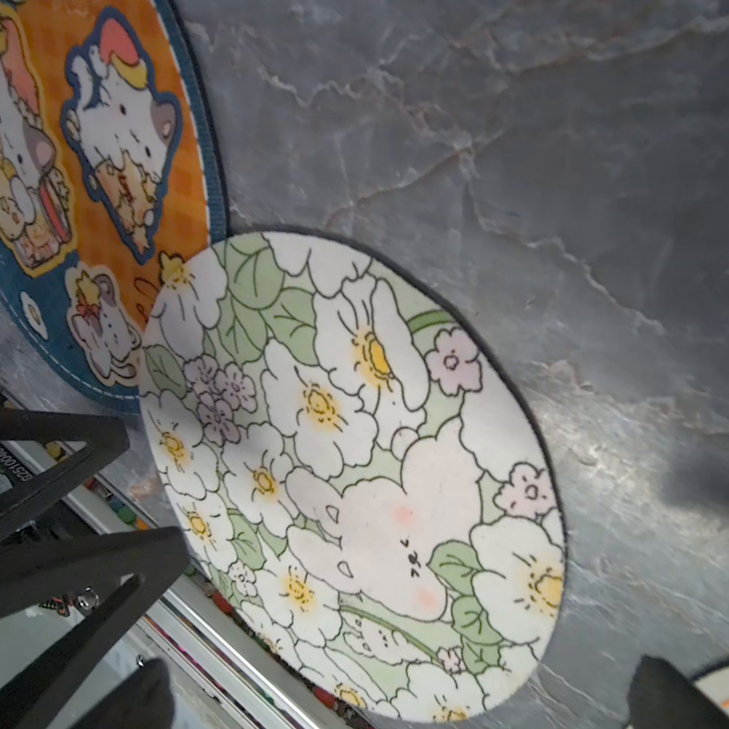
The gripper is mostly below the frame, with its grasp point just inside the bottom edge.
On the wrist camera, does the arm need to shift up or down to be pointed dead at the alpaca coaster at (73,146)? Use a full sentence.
To line up on the alpaca coaster at (73,146), the camera view shows the gripper should go up.
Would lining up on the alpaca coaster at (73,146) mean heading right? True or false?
False
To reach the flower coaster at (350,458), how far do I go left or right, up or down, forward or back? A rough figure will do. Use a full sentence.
The three-part move needed to put the fingertips on the flower coaster at (350,458) is 2cm to the left, 0cm up and 8cm forward.
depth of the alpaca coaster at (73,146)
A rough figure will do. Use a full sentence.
The alpaca coaster at (73,146) lies at roughly 17cm from the camera.
